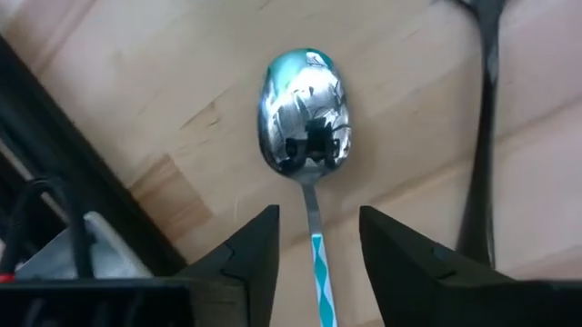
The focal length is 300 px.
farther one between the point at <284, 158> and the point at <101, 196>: the point at <101, 196>
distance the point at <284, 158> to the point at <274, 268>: 4 cm
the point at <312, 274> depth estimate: 15 cm
